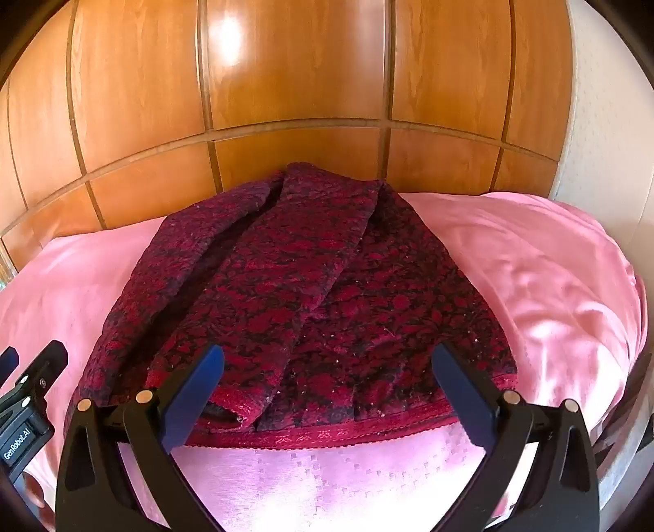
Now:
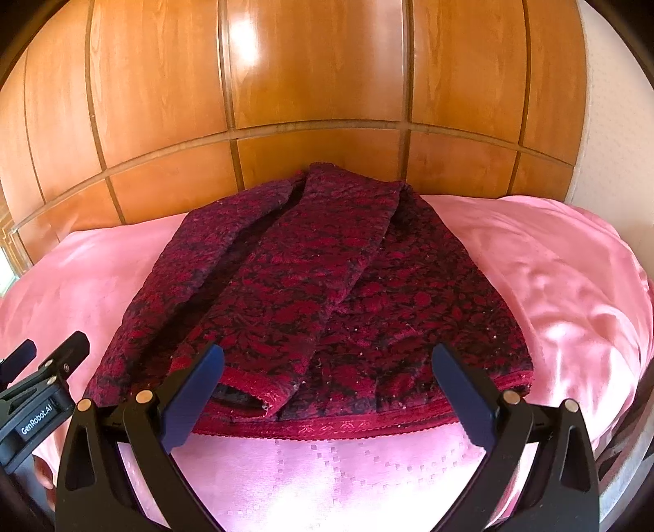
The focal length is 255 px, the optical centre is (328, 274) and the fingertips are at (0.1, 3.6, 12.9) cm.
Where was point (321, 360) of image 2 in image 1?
[296, 370]
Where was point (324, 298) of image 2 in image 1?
[298, 305]
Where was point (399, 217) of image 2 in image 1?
[378, 217]
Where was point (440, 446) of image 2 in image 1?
[422, 452]
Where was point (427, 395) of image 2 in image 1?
[407, 402]
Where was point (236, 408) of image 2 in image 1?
[213, 420]
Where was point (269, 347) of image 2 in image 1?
[242, 358]
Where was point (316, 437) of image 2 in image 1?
[294, 447]
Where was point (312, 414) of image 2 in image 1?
[289, 425]
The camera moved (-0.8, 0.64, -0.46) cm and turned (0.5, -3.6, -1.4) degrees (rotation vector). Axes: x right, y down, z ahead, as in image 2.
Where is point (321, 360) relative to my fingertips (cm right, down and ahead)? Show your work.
Same point in image 1: (296, 370)
Lens distortion: too large to triangulate
Estimated depth ≈ 16.3 cm
Right of the camera ≈ -0.4 cm
Down from the camera ≈ 5.7 cm
Offset = (right, down, depth) - fingertips = (-0.4, 5.7, 16.3) - (0.1, 3.6, 12.9) = (-0.5, 2.1, 3.4) cm
If I closed now, would that point be between the fingertips? no
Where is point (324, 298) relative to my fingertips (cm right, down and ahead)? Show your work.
Same point in image 1: (298, 305)
Lens distortion: small
With the camera's turn undone = (298, 305) rotated by (-0.5, 3.6, 1.4) degrees = (313, 307)
Disparity in x = 313 - 324 = -11 px
Pixels from centre = 313 - 328 = -15 px
Depth = (focal length · move right - pixels from centre · move ahead) / disparity = (255 · (-0.8) - (-15) · (-0.46)) / (-11) = (-204 - 6.9) / (-11) = -210.9 / (-11) = 19.2 cm
Right of the camera = (x - centre x) · depth / focal length = (324 - 328) · 19.2 / 255 = -0.3 cm
Down from the camera = (y - centre y) · depth / focal length = (298 - 274) · 19.2 / 255 = 1.8 cm
Offset = (right, down, depth) - fingertips = (-0.3, 1.8, 19.2) - (0.1, 3.6, 12.9) = (-0.4, -1.8, 6.3) cm
If I closed now, would that point be between the fingertips? no
